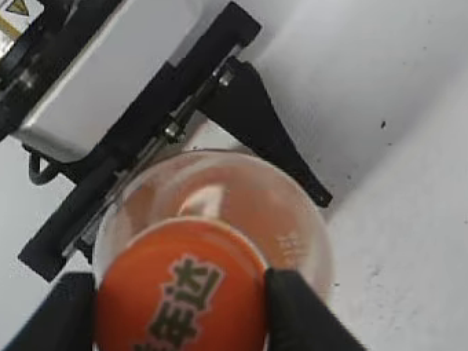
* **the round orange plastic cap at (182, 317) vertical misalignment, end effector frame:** 1.2 centimetres up.
